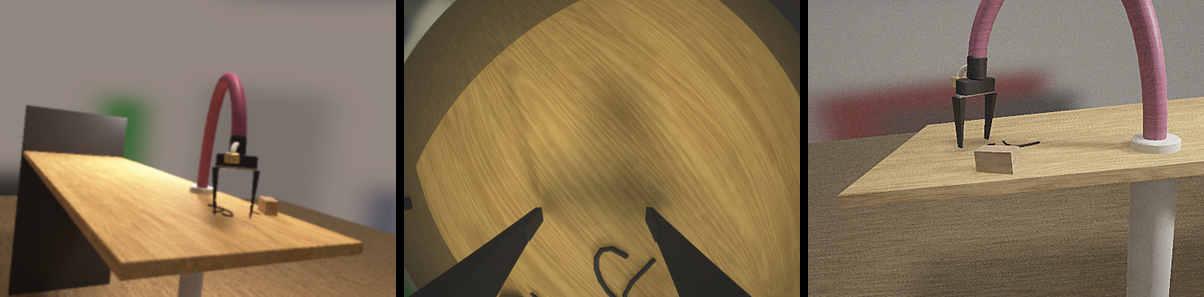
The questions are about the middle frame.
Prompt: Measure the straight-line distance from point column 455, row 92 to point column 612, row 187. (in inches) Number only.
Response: 73.9

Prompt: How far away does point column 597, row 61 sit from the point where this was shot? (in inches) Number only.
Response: 6.2

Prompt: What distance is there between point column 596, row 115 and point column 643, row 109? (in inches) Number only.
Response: 1.7

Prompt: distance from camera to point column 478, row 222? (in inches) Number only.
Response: 5.8

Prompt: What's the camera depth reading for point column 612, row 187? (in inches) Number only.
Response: 5.7

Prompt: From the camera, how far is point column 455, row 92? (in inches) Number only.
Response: 46.1

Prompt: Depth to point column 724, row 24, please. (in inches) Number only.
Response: 6.2

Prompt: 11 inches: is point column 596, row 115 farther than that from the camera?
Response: no

